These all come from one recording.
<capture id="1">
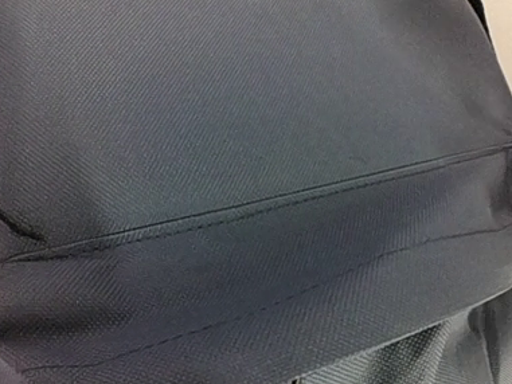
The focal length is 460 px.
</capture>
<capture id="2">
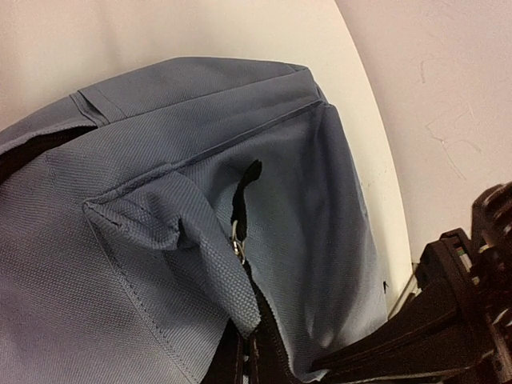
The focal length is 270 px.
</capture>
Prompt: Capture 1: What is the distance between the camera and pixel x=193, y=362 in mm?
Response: approx. 101 millimetres

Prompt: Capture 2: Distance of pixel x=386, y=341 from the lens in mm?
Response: approx. 102 millimetres

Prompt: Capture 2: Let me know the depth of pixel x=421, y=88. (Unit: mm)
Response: approx. 435 millimetres

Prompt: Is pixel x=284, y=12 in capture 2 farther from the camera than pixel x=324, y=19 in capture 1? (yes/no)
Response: yes

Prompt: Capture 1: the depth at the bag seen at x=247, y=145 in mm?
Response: approx. 153 millimetres

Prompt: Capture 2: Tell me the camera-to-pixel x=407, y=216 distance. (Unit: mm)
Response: approx. 555 millimetres

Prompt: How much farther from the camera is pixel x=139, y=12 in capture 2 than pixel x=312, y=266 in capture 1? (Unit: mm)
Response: 89 millimetres

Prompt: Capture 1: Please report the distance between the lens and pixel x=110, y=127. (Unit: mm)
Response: approx. 134 millimetres

